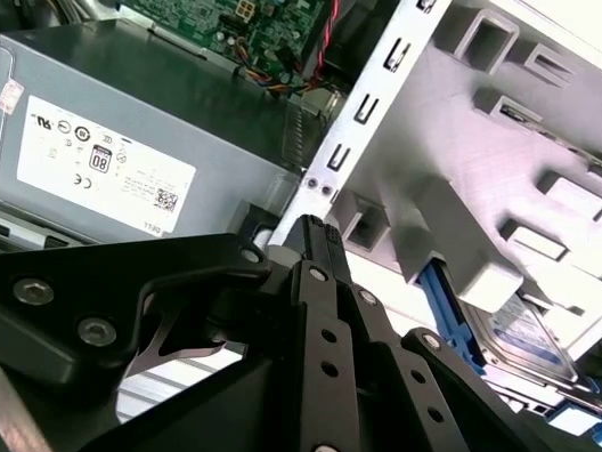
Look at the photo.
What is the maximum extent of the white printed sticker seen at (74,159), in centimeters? It's 7.7cm long.
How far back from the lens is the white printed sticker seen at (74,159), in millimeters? About 207mm.
